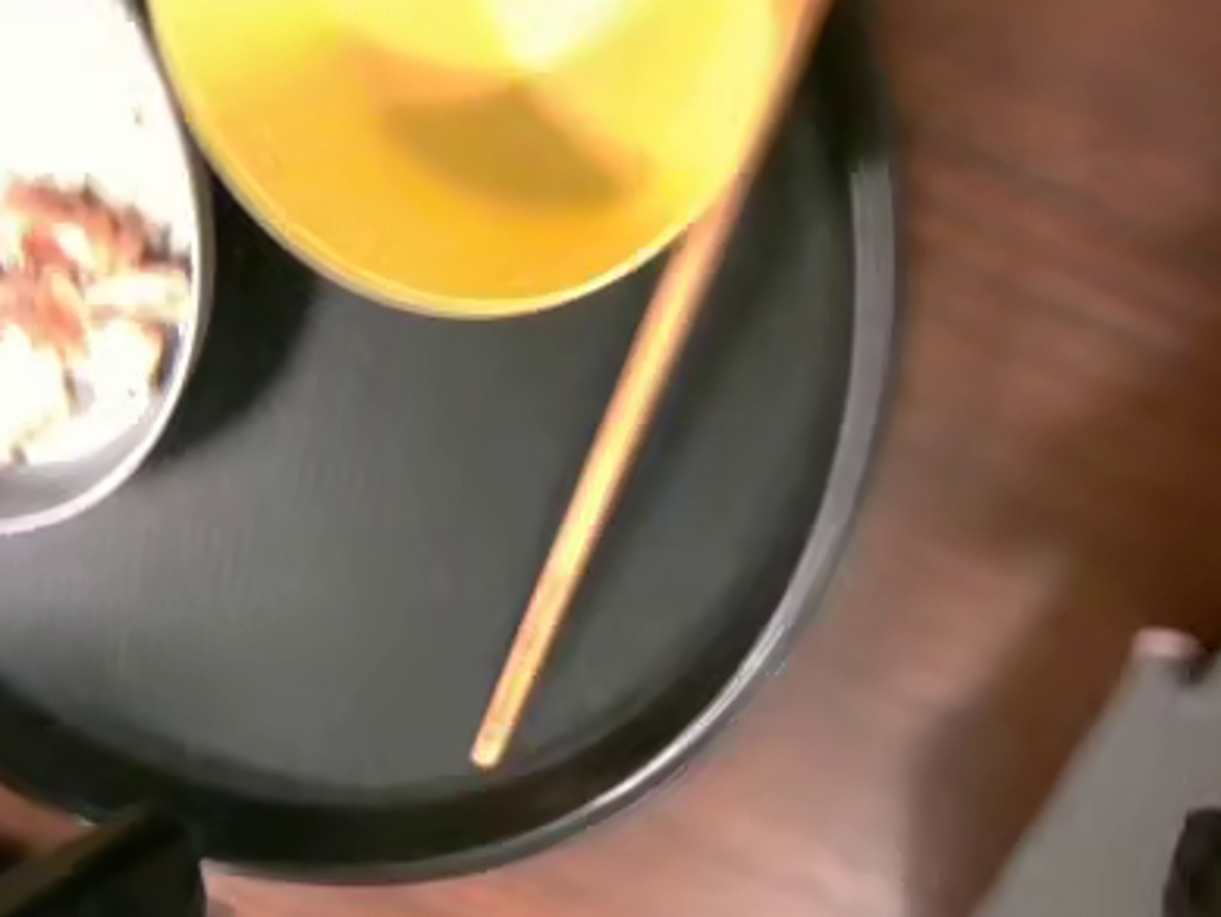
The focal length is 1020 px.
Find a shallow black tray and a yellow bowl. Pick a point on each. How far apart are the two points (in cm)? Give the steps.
Shallow black tray: at (208, 654), depth ≈ 31.2 cm
Yellow bowl: at (459, 83), depth ≈ 22.7 cm
Offset in the image plane ≈ 17.1 cm
Depth offset = 31.2 - 22.7 = 8.5 cm
Total distance = sqrt(offset in the image plane^2 + depth offset^2) = sqrt(17.1^2 + 8.5^2) = 19.1 cm
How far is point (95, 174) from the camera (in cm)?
25.2
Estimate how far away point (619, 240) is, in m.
0.209
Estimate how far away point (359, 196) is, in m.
0.211
